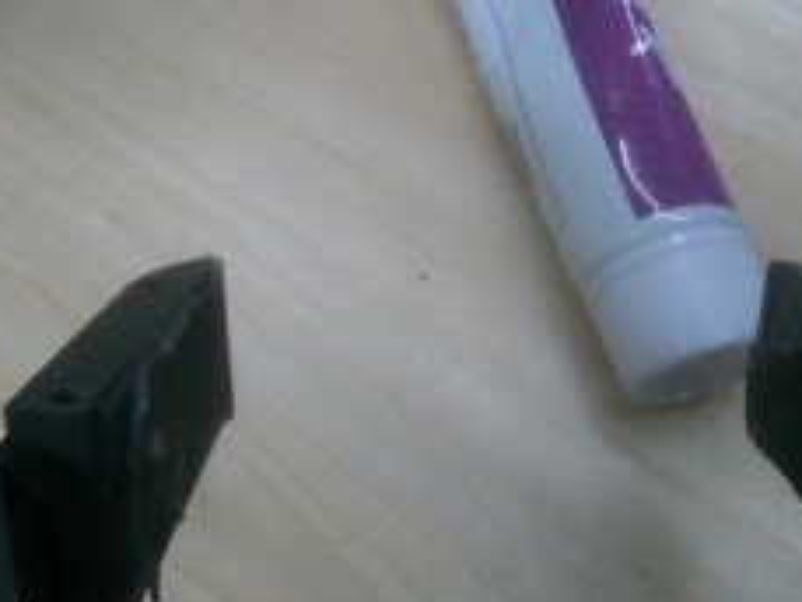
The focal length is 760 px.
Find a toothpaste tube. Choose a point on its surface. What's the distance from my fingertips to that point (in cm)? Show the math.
Where the fingertips would meet: pixel (479, 296), depth ~ 11.2 cm
Toothpaste tube: pixel (565, 50), depth ~ 13.8 cm
Ahead = object depth - fingertip depth = 13.8 - 11.2 = 2.6 cm
Right of the fingertips ~ 1.8 cm
Down from the fingertips ~ -4.3 cm
Straight-line distance = sqrt(ahead**2 + right**2 + down**2) = sqrt(2.6**2 + 1.8**2 + (-4.3)**2) = 5.3 cm
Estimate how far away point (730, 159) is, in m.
0.160
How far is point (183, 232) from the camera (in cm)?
15.9
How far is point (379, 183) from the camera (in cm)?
16.2
